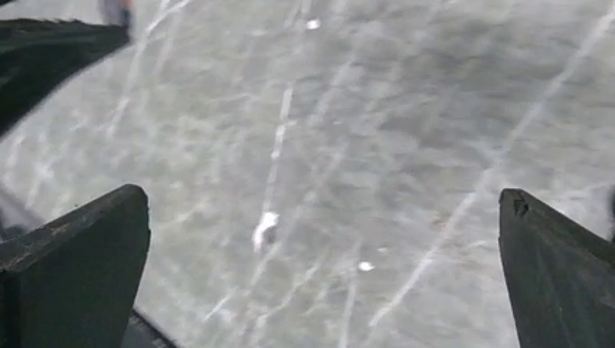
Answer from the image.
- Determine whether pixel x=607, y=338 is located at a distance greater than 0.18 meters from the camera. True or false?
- false
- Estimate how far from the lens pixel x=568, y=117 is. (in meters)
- 0.266 meters from the camera.
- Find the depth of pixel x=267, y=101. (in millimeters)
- About 397 millimeters from the camera.
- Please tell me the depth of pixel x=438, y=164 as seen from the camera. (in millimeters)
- The camera is 314 millimeters from pixel x=438, y=164.
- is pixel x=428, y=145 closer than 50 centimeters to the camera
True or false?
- true
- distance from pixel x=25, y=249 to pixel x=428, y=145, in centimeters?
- They're about 24.1 centimeters apart.
